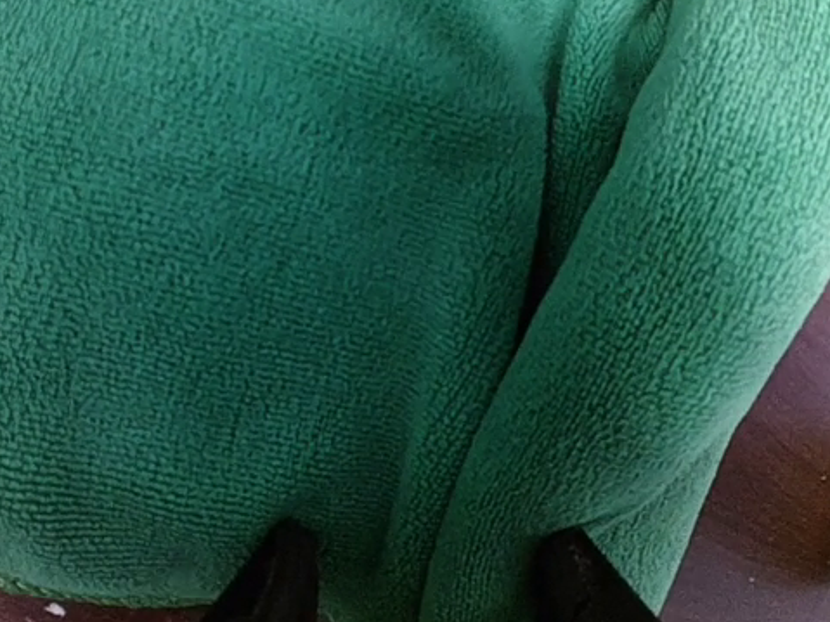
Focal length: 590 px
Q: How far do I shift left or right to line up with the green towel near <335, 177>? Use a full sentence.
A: Compared with the fingertips, the green towel near <335, 177> sits off to the side by 1.4 cm to the left.
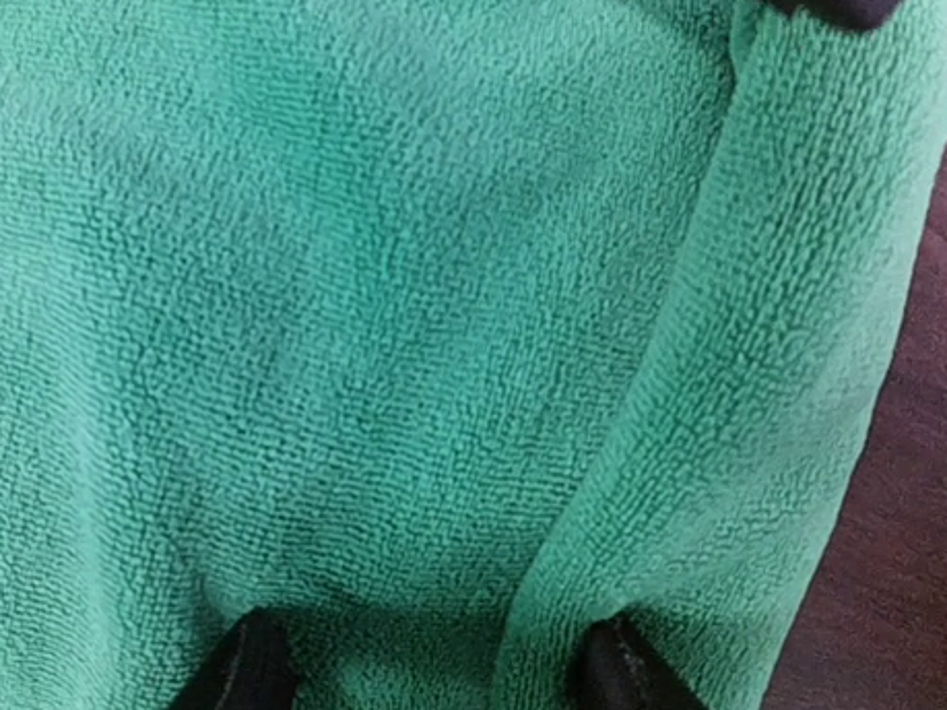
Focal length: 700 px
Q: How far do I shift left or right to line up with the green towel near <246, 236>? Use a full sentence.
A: Compared with the fingertips, the green towel near <246, 236> sits off to the side by 2.5 cm to the left.
